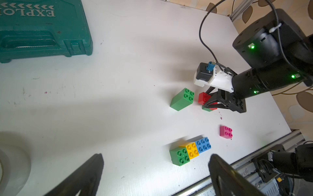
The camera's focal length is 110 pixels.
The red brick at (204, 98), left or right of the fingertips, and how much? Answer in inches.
6.3 right

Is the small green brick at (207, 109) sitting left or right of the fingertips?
right

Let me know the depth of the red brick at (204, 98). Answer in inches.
14.2

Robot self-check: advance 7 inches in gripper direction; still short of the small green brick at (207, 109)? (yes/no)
yes

